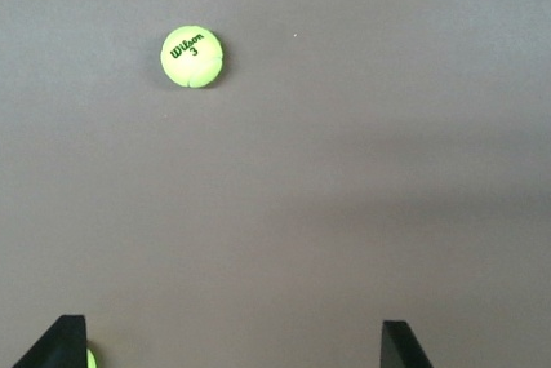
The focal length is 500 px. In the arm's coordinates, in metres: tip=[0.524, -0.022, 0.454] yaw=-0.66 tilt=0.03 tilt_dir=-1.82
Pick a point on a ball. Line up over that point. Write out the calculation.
Ball: at (191, 49)
Where the gripper would land: (253, 167)
Offset right in the image: about -0.062 m
Offset up in the image: about 0.138 m
Image right, in the arm's axes = (cos(yaw), sin(yaw)) = (cos(-0.66), sin(-0.66)) = (0.790, -0.613)
Image up, in the arm's axes = (-sin(yaw), cos(yaw)) = (0.613, 0.790)
Move = offset right * image right + offset up * image up = -0.062 * (0.790, -0.613) + 0.138 * (0.613, 0.790) = (0.036, 0.147) m
Goal = tip + move = (0.524, -0.022) + (0.036, 0.147) = (0.560, 0.125) m
Length of the move = sqrt(0.036^2 + 0.147^2) = 0.151 m
Lined up before the move (within 0.02 m)? 0.151 >= 0.02, so no
